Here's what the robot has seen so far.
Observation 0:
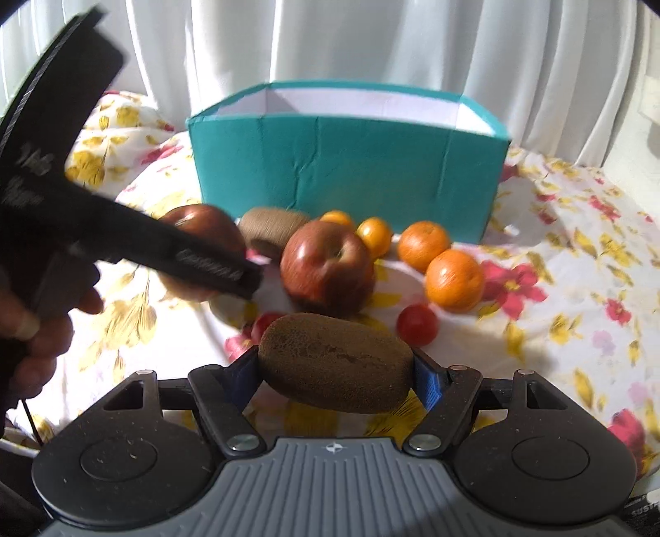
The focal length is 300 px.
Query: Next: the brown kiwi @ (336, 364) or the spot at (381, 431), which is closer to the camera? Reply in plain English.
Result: The brown kiwi @ (336, 364) sits closer.
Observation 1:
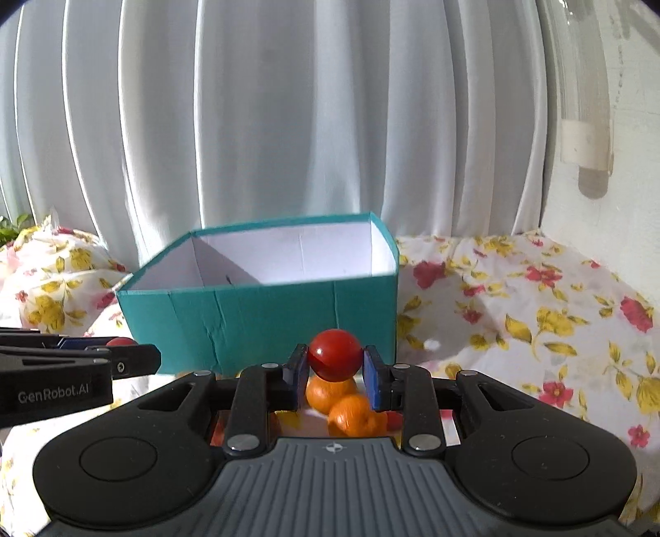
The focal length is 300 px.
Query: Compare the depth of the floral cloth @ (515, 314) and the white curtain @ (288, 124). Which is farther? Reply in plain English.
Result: Farther: the white curtain
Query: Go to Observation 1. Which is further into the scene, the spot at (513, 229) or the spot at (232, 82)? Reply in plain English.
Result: The spot at (513, 229), I'd say.
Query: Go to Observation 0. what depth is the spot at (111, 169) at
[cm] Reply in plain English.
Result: Its depth is about 40.2 cm.
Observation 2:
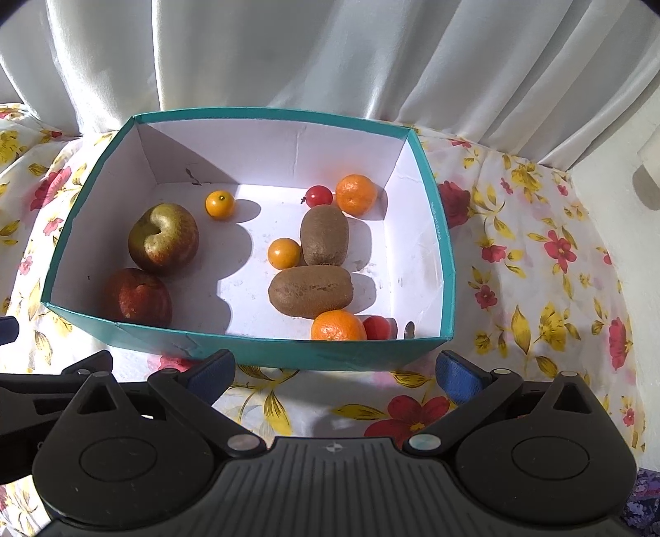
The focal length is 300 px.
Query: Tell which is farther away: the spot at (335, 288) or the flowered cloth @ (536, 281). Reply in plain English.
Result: That's the flowered cloth @ (536, 281).
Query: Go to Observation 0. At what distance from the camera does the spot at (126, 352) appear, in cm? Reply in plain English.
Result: It's roughly 18.9 cm from the lens.
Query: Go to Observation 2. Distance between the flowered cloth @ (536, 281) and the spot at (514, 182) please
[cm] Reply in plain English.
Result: 18.3 cm or so.
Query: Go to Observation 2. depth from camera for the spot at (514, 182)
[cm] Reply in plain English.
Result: Close to 43.0 cm.
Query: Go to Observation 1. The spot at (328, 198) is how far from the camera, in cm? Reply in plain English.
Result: I'd estimate 57.3 cm.
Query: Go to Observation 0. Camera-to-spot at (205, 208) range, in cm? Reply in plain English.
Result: It's 17.9 cm away.
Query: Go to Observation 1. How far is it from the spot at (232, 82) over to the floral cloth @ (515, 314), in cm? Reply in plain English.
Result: It's about 57.9 cm.
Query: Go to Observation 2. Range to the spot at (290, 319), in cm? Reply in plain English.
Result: I'd estimate 28.1 cm.
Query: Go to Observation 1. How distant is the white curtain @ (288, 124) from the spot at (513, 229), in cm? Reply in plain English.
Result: Around 54.0 cm, point to point.
